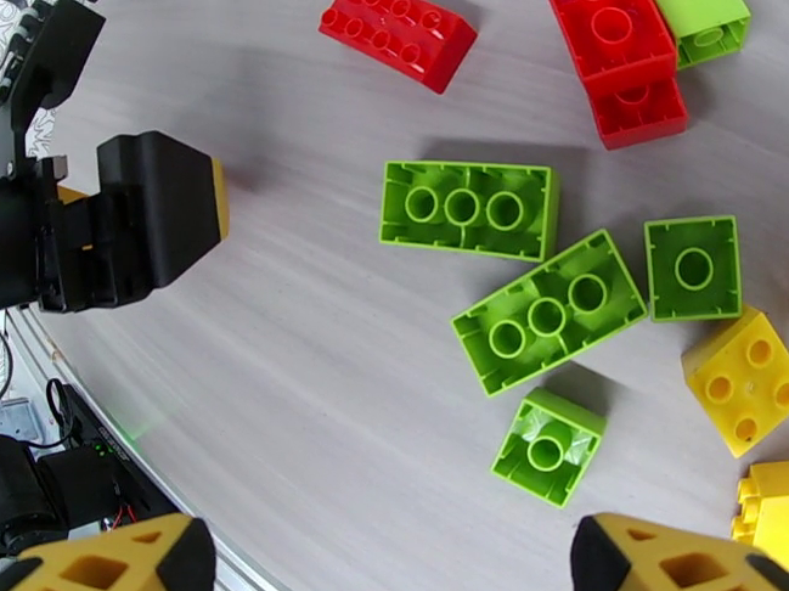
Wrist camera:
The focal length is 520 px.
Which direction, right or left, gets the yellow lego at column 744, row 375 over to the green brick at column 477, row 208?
left

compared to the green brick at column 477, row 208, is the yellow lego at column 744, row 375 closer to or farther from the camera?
closer

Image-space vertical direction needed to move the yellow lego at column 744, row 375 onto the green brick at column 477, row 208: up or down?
up

